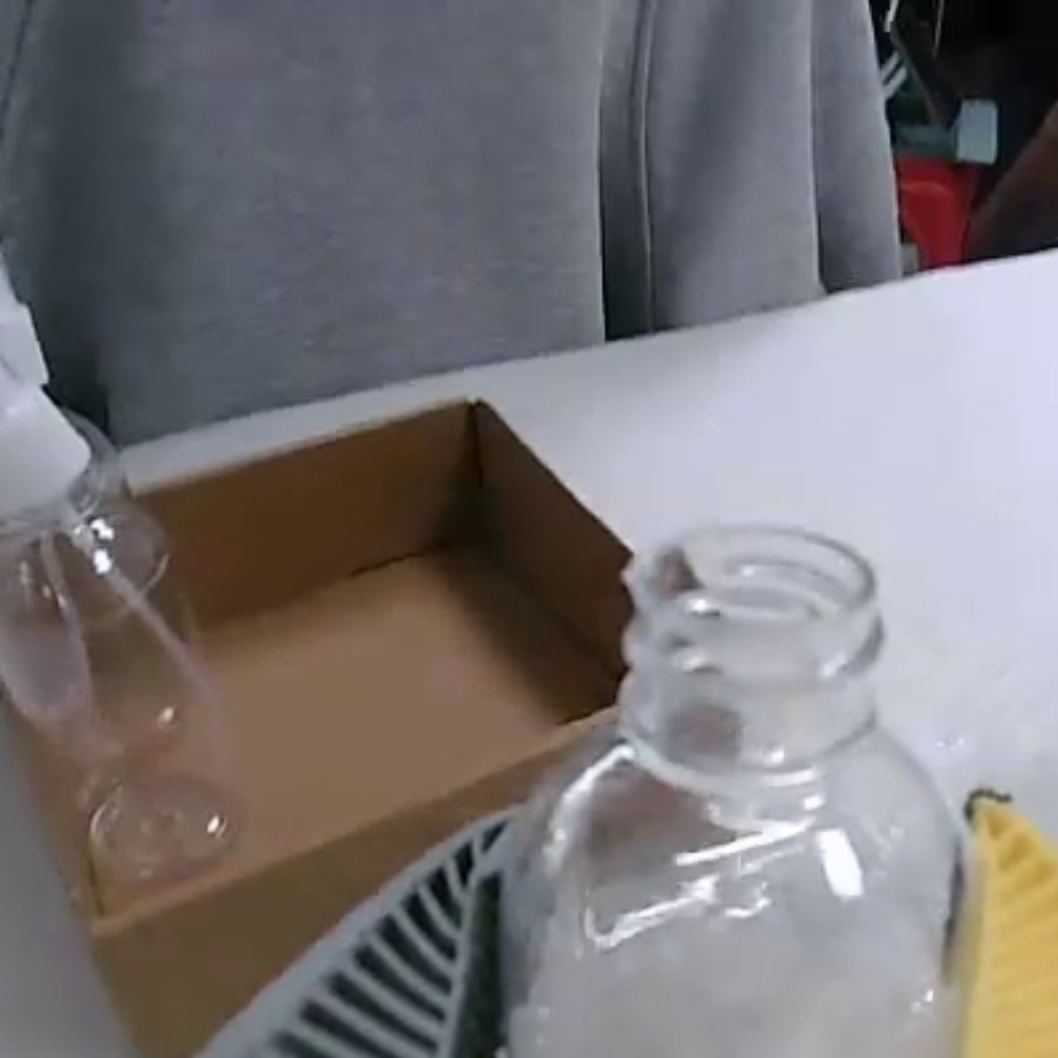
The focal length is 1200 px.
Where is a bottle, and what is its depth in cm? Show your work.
Pixel: (734, 891)
Edge pixels: (502, 899), (957, 911)
Size in the image = sqrt((957 - 502)^2 + (911 - 899)^2) = 455 px
True size ≈ 4.2 cm
Distance from the camera = focal length * true size / size in the image = 1200 * 4.2 / 455 = 11.1 cm
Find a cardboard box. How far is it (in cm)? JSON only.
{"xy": [406, 598], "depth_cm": 42.6}
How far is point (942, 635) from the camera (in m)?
0.425
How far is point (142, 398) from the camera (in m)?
0.437
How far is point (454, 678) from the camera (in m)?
0.397
